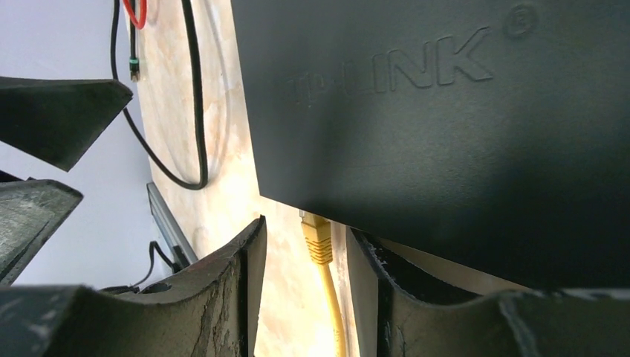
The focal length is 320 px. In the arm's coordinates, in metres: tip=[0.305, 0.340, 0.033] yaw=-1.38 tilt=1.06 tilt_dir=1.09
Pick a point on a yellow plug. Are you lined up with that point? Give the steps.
Yellow plug: pixel (316, 224)
Where the gripper would land if lowered vertically: (312, 223)
Offset right in the picture ~ 0.002 m
Offset up in the picture ~ 0.001 m
Picture right, in the arm's axes = (cos(yaw), sin(yaw)) = (cos(-1.38), sin(-1.38)) = (0.190, -0.982)
Picture up, in the arm's axes = (-sin(yaw), cos(yaw)) = (0.982, 0.190)
Move = offset right * picture right + offset up * picture up = 0.002 * (0.190, -0.982) + 0.001 * (0.982, 0.190) = (0.001, -0.002) m
New position = tip + move = (0.305, 0.340) + (0.001, -0.002) = (0.306, 0.338) m
Length of the move = sqrt(0.001**2 + (-0.002)**2) = 0.002 m
Lined up (within 0.02 m)? 0.002 < 0.02, so yes
